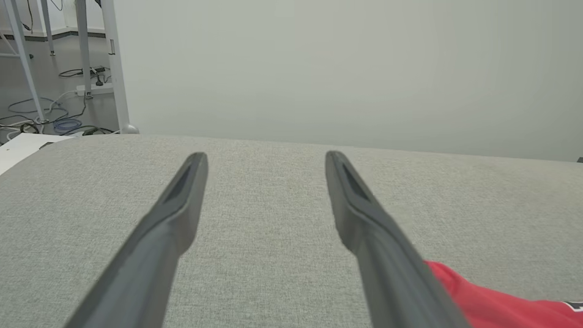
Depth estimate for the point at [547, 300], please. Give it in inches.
about 11.5 inches
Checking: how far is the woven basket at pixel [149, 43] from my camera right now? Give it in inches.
no woven basket visible
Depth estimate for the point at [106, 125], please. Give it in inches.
about 49.5 inches
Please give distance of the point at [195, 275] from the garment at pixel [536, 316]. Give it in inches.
about 10.6 inches
